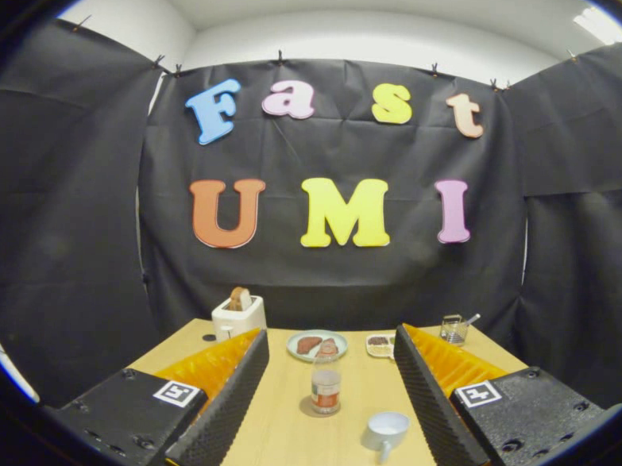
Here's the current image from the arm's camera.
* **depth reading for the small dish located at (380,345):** 30 inches
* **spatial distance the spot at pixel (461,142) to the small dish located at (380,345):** 41 inches
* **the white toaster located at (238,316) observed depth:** 28 inches
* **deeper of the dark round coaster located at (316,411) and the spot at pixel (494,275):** the spot at pixel (494,275)
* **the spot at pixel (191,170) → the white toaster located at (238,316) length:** 29 inches
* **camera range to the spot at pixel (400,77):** 39 inches
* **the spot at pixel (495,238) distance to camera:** 39 inches
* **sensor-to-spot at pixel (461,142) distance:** 39 inches
